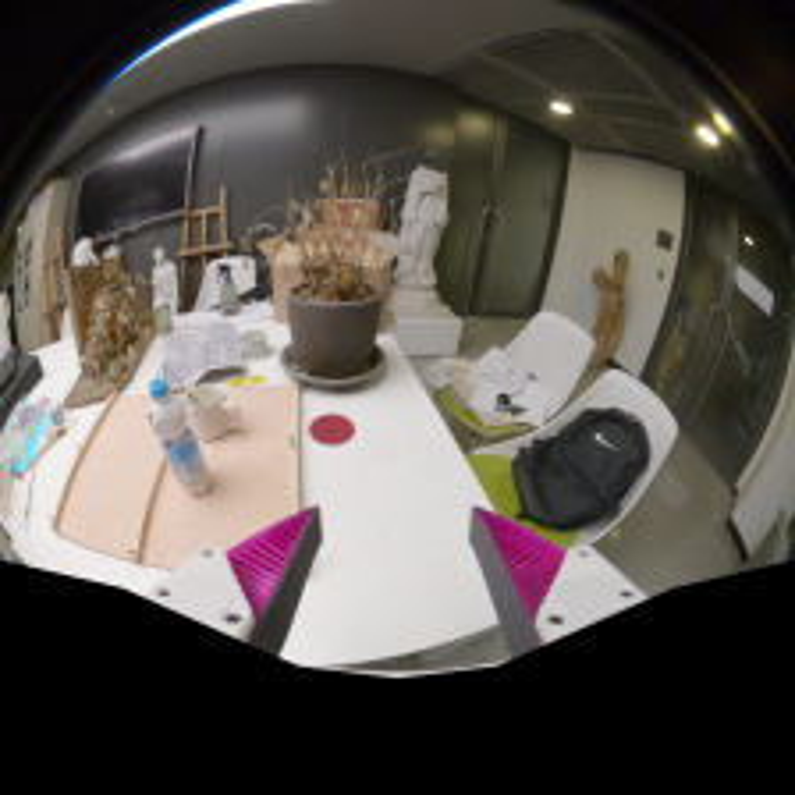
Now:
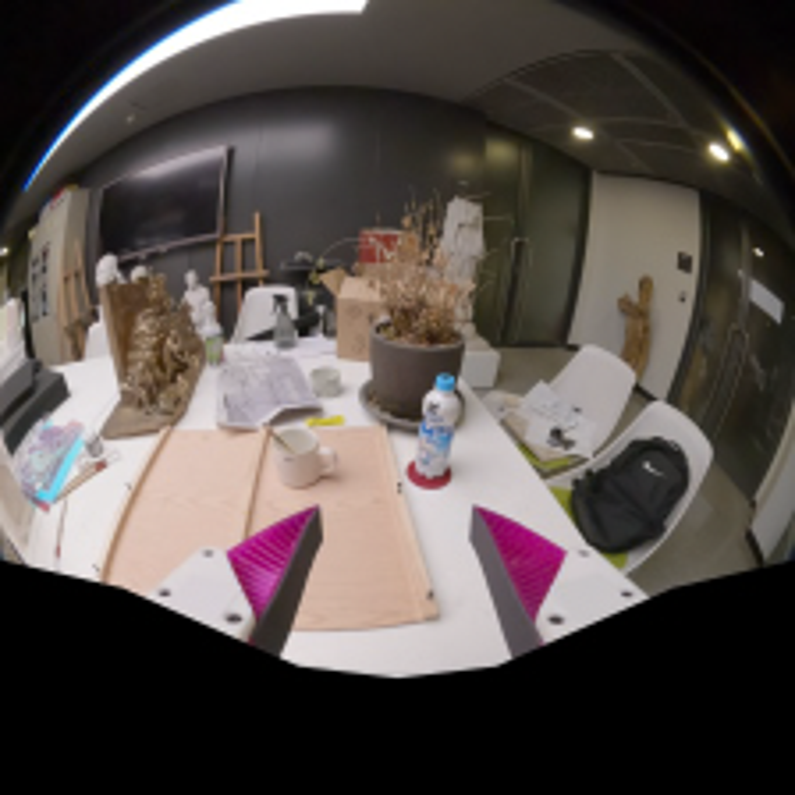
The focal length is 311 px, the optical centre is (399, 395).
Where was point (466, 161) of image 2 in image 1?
[437, 133]
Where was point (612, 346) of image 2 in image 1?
[580, 317]
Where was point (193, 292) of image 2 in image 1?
[161, 268]
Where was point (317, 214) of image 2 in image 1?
[282, 186]
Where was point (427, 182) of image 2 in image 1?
[394, 153]
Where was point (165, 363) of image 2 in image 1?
[116, 335]
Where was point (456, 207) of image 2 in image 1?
[420, 175]
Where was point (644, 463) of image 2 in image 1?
[595, 434]
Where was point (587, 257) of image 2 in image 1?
[562, 230]
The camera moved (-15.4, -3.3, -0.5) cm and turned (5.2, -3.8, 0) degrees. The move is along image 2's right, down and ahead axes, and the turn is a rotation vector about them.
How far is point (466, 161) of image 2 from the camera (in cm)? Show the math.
Match in image 1: (437, 133)
Lens distortion: too large to triangulate
Depth ≈ 233.8 cm
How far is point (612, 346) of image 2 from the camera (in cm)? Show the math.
Match in image 1: (580, 317)
Lens distortion: too large to triangulate
Depth ≈ 324.2 cm
